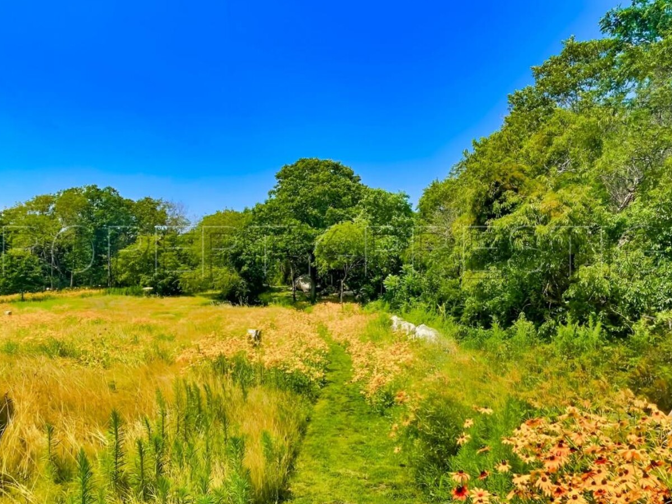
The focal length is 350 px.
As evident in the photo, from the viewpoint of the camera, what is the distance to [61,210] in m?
34.1

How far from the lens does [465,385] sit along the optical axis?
428cm

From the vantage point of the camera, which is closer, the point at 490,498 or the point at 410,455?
the point at 490,498

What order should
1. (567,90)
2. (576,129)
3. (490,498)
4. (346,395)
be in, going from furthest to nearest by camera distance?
(567,90) → (576,129) → (346,395) → (490,498)

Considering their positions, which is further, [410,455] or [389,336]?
[389,336]

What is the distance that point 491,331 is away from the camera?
8.95 meters

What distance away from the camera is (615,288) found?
729 cm

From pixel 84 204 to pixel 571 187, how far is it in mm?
40773

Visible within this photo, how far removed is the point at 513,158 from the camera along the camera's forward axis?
41.0 ft

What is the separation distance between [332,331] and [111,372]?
6.72 m

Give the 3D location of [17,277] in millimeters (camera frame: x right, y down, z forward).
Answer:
(-20495, 1631, 22397)

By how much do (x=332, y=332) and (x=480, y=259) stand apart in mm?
5057

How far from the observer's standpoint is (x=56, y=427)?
3.85 metres

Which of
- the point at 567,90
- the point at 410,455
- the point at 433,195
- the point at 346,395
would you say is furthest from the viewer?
the point at 433,195

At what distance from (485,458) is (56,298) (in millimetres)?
30377

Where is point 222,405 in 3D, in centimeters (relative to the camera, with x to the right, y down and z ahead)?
(-157, 211, 482)

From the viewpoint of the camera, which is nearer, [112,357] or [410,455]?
[410,455]

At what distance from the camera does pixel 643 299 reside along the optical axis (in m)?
6.88

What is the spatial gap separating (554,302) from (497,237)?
98.4 inches

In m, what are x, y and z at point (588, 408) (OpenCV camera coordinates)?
(2.18, 1.35, 3.04)

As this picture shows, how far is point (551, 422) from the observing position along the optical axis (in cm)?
312

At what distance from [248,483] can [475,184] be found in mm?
9318

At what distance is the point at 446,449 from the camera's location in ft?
12.3
